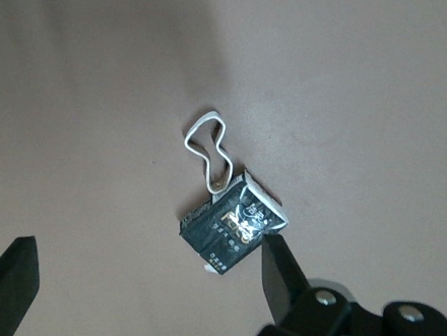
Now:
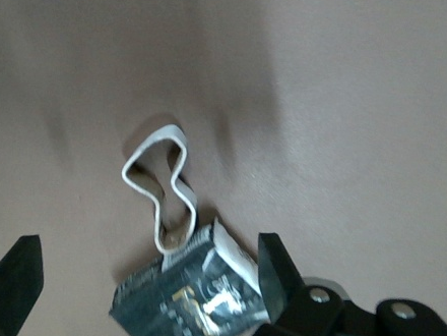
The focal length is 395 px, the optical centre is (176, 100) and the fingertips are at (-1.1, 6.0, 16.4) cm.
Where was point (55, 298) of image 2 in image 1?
[138, 227]
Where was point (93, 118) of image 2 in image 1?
[162, 110]
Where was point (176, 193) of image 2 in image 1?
[219, 153]
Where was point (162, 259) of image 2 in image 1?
[211, 197]
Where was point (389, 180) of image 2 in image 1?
[354, 140]
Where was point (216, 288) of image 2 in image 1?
[249, 211]
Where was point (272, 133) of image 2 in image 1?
[278, 113]
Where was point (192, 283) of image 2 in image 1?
[233, 208]
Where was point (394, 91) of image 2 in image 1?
[353, 83]
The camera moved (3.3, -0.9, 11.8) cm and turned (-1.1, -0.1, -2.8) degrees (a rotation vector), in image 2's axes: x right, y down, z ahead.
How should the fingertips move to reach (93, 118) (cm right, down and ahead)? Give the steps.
In image 1: (162, 110)
Lens distortion: small
Corrected for the turn = (162, 110) rotated by (1.1, 0.1, 2.8) degrees = (162, 102)
Disparity in x = 162 - 93 = 69 px
Pixels from centre = 162 - 176 = -14 px
Depth = (focal length * move right - pixels from centre * move ahead) / disparity = (395 * 3.3 - (-14) * 11.8) / 69 = (1303.5 - (-165.2)) / 69 = 1468.7 / 69 = 21.3 cm
Right of the camera = (x - centre x) * depth / focal length = (93 - 176) * 21.3 / 395 = -4.5 cm
Down from the camera = (y - centre y) * depth / focal length = (118 - 100) * 21.3 / 395 = 1.0 cm
From the fingertips = (right, down, depth) - fingertips = (-4.5, 1.0, 21.3) - (-1.1, 6.0, 16.4) = (-3.4, -5.0, 4.9) cm
Between the fingers? no
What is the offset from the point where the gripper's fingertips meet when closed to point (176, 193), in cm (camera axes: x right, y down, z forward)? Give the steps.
In image 1: (219, 153)
Lens distortion: small
Corrected for the turn = (219, 153) rotated by (1.1, 0.1, 2.8) degrees = (217, 147)
Disparity in y = 147 - 193 = -46 px
Pixels from centre = 147 - 100 = 47 px
Depth = (focal length * move down - pixels from centre * move ahead) / disparity = (395 * (-0.9) - 47 * 11.8) / (-46) = (-355.5 - 554.6) / (-46) = -910.1 / (-46) = 19.8 cm
Right of the camera = (x - centre x) * depth / focal length = (176 - 176) * 19.8 / 395 = 0.0 cm
Down from the camera = (y - centre y) * depth / focal length = (193 - 100) * 19.8 / 395 = 4.7 cm
From the fingertips = (right, down, depth) - fingertips = (0.0, 4.7, 19.8) - (-1.1, 6.0, 16.4) = (1.1, -1.3, 3.4) cm
Between the fingers? no
